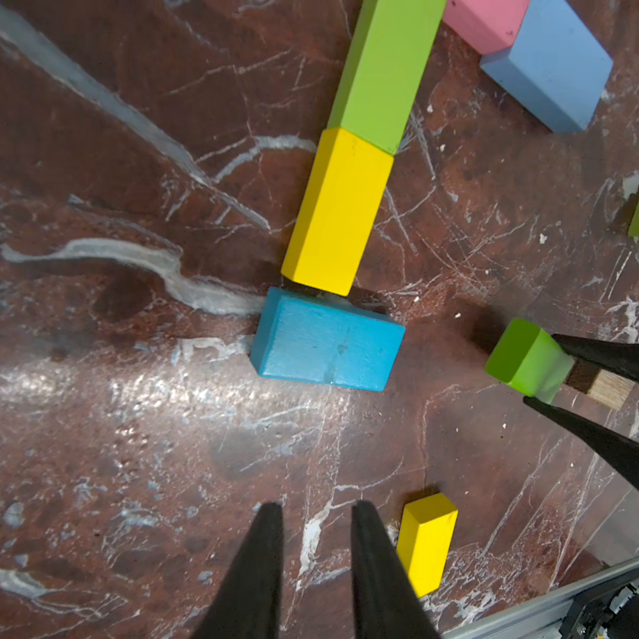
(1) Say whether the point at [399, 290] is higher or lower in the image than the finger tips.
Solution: Higher
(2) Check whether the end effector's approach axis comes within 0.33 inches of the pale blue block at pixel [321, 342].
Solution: No
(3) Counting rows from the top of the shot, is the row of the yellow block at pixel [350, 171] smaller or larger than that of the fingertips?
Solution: Smaller
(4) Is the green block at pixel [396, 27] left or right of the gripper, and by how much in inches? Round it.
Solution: Right by 1 inch
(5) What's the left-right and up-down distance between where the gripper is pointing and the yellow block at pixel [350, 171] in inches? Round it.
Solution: Right by 0 inches / up by 3 inches
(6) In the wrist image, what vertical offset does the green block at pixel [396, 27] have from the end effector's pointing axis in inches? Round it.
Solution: Up by 4 inches
